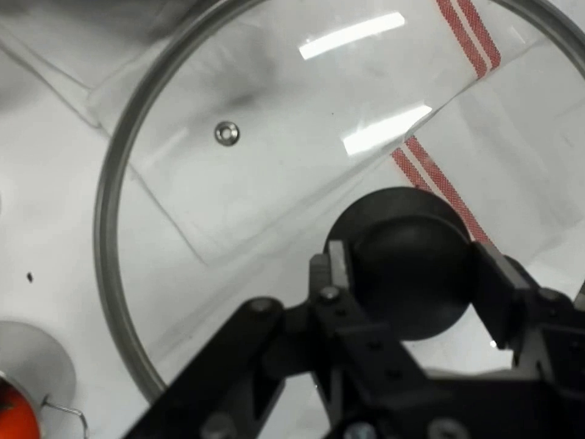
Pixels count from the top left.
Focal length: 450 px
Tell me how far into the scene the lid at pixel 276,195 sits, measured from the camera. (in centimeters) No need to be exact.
33 centimeters
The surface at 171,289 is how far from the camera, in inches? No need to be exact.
13 inches
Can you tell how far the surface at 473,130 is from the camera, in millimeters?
342 millimeters
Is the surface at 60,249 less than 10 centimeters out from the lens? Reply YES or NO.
NO
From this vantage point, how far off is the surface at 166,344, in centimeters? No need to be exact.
32 centimeters
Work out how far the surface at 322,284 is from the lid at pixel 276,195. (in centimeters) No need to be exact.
20 centimeters
